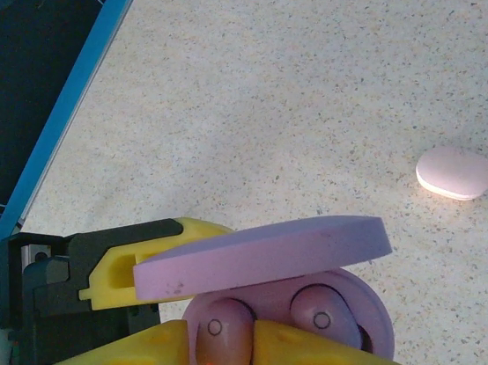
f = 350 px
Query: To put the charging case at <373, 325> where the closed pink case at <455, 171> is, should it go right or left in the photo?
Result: Right.
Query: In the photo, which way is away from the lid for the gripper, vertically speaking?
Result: Down.
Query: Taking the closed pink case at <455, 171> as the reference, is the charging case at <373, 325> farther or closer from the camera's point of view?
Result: Closer.
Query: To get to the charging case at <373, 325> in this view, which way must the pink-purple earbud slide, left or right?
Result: Right.
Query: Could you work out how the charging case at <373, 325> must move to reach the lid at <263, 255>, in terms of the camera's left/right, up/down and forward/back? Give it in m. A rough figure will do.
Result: 0.03 m left, then 0.02 m up, then 0.02 m back.
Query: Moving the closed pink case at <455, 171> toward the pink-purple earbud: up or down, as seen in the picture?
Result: Down.
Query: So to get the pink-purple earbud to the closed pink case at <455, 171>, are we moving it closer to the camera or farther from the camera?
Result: Farther.
